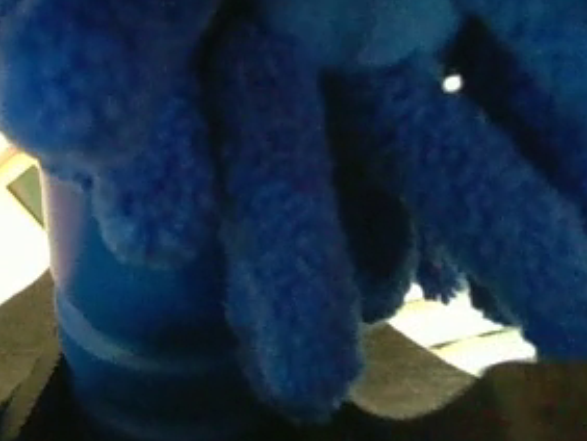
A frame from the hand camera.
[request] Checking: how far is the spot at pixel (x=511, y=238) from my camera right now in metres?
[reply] 0.066 m.
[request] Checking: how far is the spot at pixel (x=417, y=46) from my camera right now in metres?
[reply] 0.062 m.
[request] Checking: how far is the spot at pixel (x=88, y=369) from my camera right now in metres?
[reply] 0.080 m.
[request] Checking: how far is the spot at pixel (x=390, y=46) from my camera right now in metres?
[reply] 0.061 m.
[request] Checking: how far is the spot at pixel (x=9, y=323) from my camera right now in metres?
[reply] 0.092 m.
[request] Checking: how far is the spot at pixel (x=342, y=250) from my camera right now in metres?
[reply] 0.064 m.
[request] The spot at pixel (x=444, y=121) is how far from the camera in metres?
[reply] 0.064 m.
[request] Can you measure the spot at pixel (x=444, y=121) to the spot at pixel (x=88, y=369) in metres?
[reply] 0.042 m.
